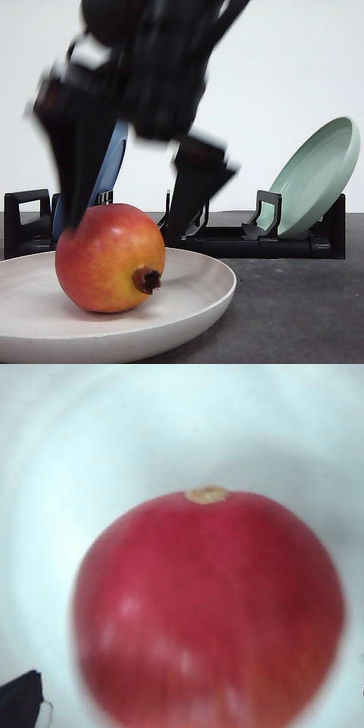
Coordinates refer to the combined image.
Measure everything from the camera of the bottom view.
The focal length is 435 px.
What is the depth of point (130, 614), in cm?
9.9
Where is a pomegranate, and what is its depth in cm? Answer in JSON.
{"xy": [211, 619], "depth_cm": 9.7}
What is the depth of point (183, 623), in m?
0.097
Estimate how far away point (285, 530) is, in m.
0.109
